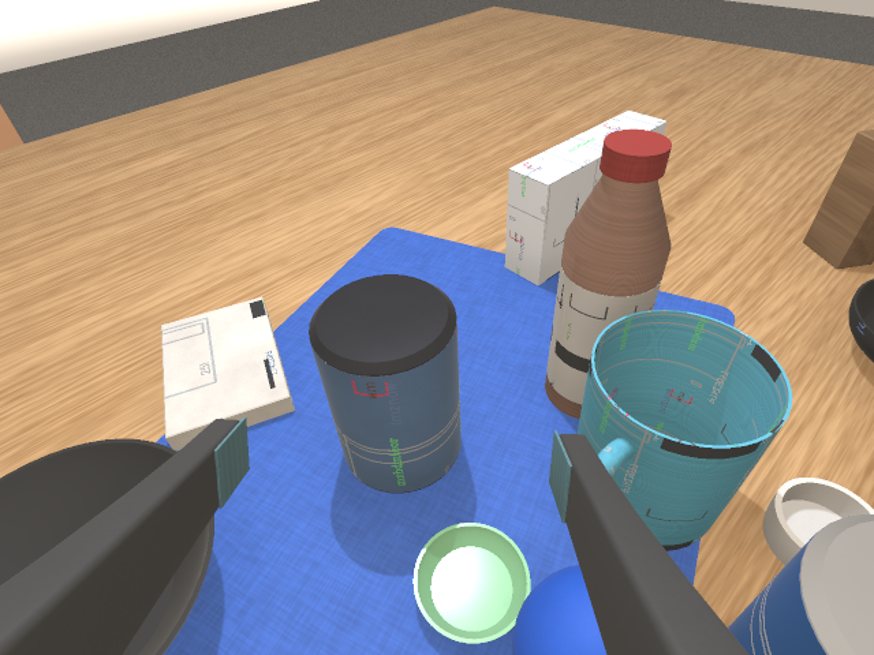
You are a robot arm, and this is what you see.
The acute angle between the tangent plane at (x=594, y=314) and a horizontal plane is 90°.
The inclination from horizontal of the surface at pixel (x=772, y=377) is 89°.
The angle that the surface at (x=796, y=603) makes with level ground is 89°.
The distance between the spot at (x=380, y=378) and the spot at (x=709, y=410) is 18.7 cm.
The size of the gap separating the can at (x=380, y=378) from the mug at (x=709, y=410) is 6.5 cm.
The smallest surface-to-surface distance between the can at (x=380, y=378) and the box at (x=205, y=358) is 4.4 cm.
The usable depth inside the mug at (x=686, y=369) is 9.4 cm.
